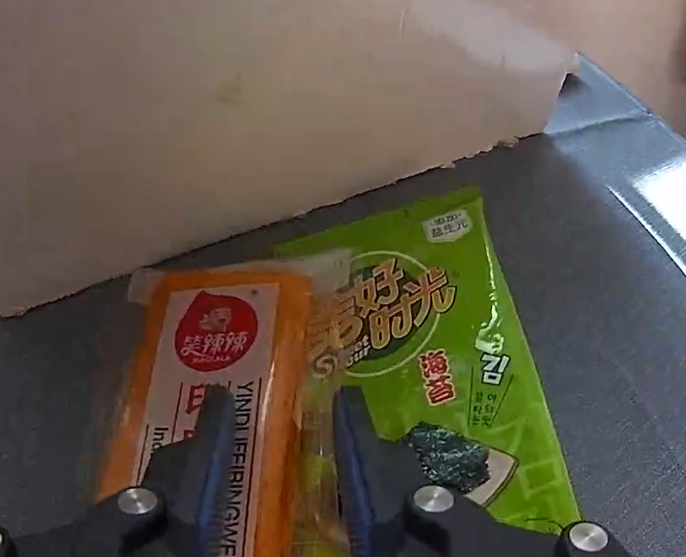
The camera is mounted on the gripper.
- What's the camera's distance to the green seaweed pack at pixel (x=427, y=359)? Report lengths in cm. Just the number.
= 14.0
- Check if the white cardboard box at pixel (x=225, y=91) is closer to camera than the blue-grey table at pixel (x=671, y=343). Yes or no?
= yes
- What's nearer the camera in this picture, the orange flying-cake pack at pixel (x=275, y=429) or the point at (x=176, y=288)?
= orange flying-cake pack at pixel (x=275, y=429)
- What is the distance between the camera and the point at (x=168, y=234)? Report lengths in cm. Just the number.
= 16.9
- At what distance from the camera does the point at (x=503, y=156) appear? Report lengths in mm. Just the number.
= 253
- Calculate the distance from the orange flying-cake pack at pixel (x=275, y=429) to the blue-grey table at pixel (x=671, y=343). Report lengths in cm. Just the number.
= 17.7
